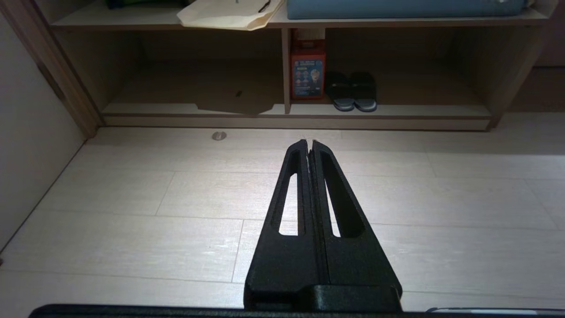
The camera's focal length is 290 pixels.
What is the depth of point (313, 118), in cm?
114.4
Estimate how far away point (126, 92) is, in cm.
128.7
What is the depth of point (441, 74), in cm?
130.4
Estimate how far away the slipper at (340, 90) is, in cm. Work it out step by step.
True size ≈ 10.6 cm
Edge pixels: (326, 93), (351, 89)
Apparent size = sqrt((351 - 326)^2 + (93 - 89)^2) = 25 px
Distance = focal length * true size / apparent size = 290 * 10.6 / 25 = 123.0 cm
